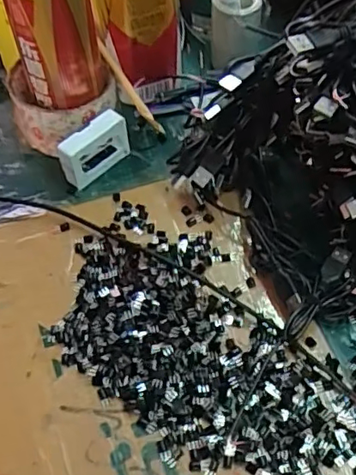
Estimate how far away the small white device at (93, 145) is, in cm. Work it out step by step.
Endpoints: (63, 172), (126, 123)
Actual size ≈ 6.2 cm
Size in pixels = sqrt((126 - 63)^2 + (172 - 123)^2) = 80 px
Focal length ≈ 560 px
Distance from the camera = focal length * actual size / size in pixels = 560 * 6.2 / 80 = 43.4 cm
